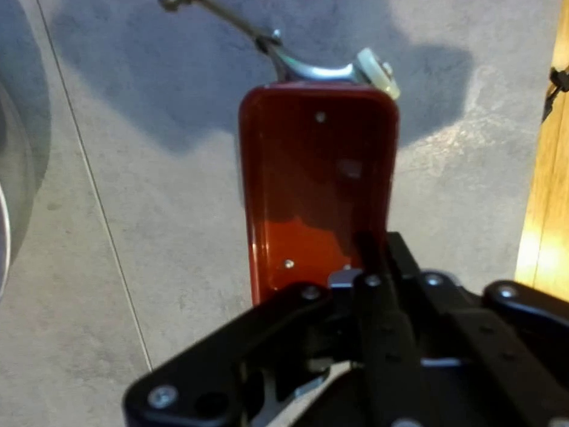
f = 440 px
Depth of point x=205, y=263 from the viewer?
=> Roughly 10.4 inches
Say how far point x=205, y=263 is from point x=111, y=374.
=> Roughly 4.8 inches
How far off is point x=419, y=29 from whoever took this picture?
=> Roughly 7.6 inches
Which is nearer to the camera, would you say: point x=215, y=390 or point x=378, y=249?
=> Point x=215, y=390
